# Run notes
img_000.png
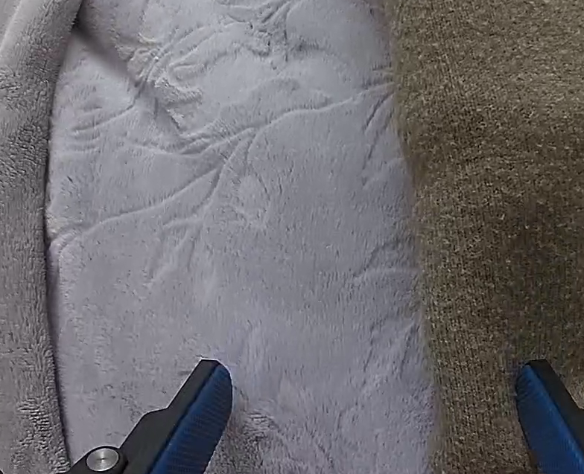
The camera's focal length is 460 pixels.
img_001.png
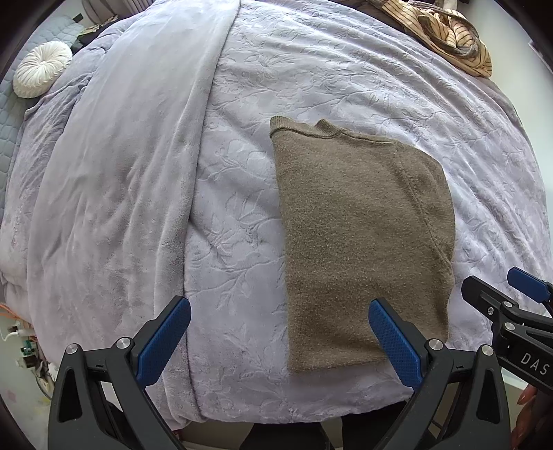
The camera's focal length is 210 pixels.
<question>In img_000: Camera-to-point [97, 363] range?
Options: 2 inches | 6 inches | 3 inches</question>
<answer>6 inches</answer>
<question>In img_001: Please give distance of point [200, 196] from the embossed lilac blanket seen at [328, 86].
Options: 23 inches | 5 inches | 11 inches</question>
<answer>11 inches</answer>
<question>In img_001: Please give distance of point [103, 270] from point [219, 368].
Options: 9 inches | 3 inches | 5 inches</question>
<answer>9 inches</answer>
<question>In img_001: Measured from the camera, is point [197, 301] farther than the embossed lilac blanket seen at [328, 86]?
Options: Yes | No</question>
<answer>No</answer>
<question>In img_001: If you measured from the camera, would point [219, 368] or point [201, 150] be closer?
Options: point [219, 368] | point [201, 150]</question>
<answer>point [219, 368]</answer>
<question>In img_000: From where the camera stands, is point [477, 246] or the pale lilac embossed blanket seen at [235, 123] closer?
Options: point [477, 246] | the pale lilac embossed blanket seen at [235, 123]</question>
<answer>point [477, 246]</answer>
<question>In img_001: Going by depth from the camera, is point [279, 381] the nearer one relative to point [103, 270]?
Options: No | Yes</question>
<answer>Yes</answer>
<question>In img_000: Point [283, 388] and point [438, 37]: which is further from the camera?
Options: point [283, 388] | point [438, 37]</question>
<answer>point [283, 388]</answer>
